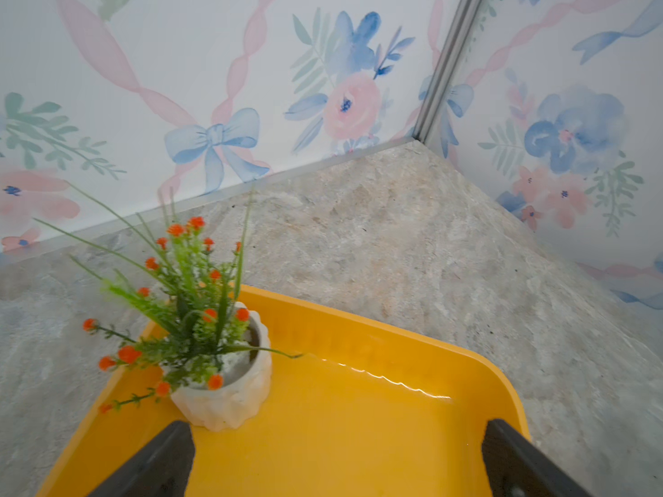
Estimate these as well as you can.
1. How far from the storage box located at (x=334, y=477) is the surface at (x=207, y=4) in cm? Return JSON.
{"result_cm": 48.7}
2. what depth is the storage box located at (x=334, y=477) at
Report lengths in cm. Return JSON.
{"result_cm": 27.0}
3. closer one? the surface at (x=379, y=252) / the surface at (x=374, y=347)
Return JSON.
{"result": "surface at (x=374, y=347)"}
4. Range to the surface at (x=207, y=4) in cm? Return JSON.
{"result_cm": 35.9}
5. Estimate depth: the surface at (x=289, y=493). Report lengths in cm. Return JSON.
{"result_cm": 25.8}
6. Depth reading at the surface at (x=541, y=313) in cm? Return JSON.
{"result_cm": 43.9}
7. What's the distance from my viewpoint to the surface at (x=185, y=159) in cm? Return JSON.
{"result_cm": 45.1}
